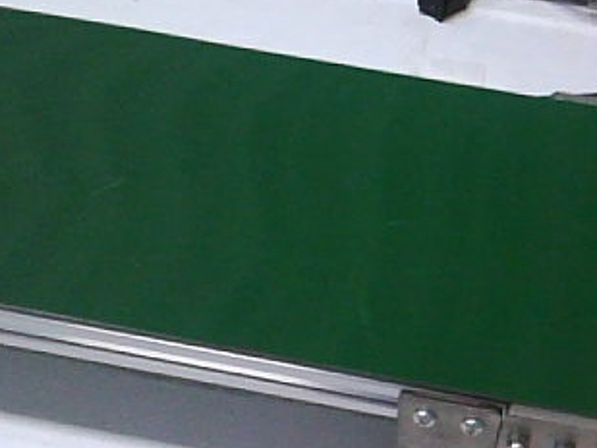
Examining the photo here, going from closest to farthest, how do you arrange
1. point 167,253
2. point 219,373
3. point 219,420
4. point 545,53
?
1. point 219,373
2. point 167,253
3. point 219,420
4. point 545,53

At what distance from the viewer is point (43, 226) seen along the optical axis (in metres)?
0.349

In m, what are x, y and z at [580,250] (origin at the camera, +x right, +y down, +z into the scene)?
(0.101, 0.009, 0.331)

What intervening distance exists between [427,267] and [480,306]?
2.4cm

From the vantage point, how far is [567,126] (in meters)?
0.374

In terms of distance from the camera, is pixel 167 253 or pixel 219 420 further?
pixel 219 420

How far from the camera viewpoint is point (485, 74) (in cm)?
50.9

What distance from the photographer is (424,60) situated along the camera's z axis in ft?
1.697

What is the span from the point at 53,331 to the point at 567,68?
12.46 inches

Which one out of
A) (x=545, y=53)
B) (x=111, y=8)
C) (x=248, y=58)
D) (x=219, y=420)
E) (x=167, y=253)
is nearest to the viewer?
(x=167, y=253)

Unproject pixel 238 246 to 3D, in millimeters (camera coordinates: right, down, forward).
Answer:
(-21, 8, 340)

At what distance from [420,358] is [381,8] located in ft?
0.973

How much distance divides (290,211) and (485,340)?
89 mm

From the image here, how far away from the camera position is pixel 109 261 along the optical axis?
1.107 ft

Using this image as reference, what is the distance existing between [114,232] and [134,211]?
0.037 ft

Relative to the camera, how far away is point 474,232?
1.113 ft

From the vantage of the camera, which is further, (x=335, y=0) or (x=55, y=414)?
(x=335, y=0)

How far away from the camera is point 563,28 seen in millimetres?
534

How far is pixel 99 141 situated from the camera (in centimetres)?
37.8

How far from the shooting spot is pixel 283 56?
1.340 feet

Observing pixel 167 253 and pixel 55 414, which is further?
pixel 55 414

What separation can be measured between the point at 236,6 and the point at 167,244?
248 millimetres

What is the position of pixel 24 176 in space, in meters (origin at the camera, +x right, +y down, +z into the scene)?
(-0.099, -0.017, 0.367)
